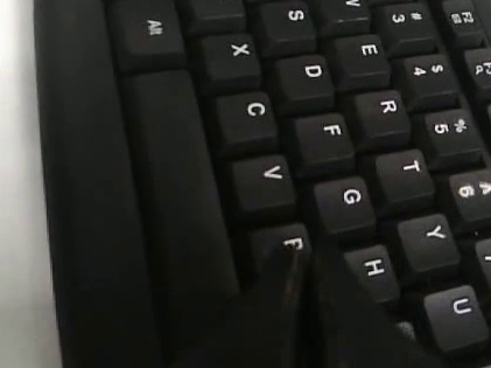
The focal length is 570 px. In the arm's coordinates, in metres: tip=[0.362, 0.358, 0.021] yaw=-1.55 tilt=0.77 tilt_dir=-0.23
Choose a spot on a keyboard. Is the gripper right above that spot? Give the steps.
Keyboard: pixel (311, 74)
Where the gripper would land: (291, 324)
Error right in the picture ≈ 0.005 m
Error up in the picture ≈ 0.068 m
Picture right, in the arm's axes = (cos(yaw), sin(yaw)) = (cos(-1.55), sin(-1.55)) = (0.021, -1.000)
Picture up, in the arm's axes = (-sin(yaw), cos(yaw)) = (1.000, 0.021)
Move = error right · picture right + error up · picture up = 0.005 · (0.021, -1.000) + 0.068 · (1.000, 0.021) = (0.068, -0.004) m
Goal = tip + move = (0.362, 0.358) + (0.068, -0.004) = (0.430, 0.354) m
Length of the move = √(0.068² + (-0.004)²) = 0.068 m
Lined up (within 0.02 m)? 0.068 ≥ 0.02, so no
